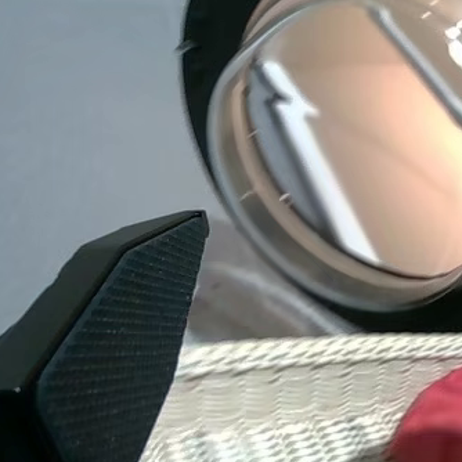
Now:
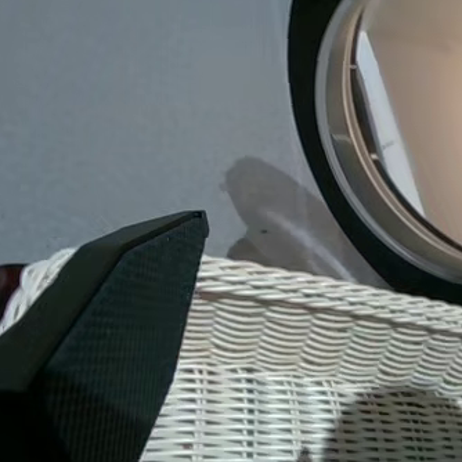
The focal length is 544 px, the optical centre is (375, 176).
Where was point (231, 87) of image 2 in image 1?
[156, 149]
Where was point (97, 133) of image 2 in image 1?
[31, 227]
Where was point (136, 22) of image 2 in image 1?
[47, 106]
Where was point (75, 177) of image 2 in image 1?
[17, 277]
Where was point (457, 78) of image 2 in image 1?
[336, 131]
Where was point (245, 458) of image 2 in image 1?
out of view
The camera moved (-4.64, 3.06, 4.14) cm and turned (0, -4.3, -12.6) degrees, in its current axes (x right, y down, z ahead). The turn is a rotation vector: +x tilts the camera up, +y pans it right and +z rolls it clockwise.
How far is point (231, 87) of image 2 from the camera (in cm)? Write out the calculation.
Match in image 1: (156, 149)
Lens distortion: small
Corrected for the turn = (156, 149) rotated by (0, 4.3, 12.6) degrees = (213, 108)
Disparity in y = 108 − 87 = 21 px
Pixels from centre = 108 − 176 = -68 px
Depth = (focal length × move down − pixels from centre × move ahead) / disparity = (544 × 3.06 − (-68) × 4.14) / 21 = (1664.64 − (-281.52)) / 21 = 1946.16 / 21 = 92.7 cm
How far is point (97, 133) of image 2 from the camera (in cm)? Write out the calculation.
Match in image 1: (31, 227)
Lens distortion: too large to triangulate
Estimated depth ≈ 75.2 cm
